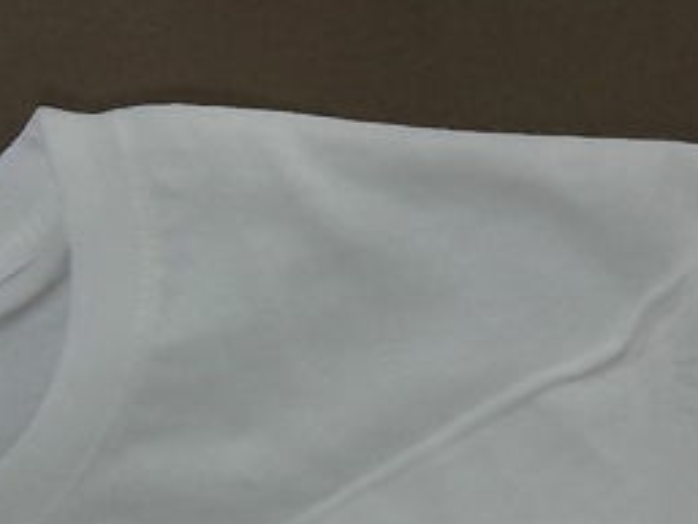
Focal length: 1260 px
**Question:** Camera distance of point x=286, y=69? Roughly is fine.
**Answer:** 328 millimeters

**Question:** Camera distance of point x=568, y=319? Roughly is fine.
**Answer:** 301 millimeters

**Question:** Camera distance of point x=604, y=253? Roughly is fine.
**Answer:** 295 millimeters

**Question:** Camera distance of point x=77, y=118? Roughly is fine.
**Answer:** 352 millimeters

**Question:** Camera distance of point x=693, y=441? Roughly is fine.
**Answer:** 289 millimeters

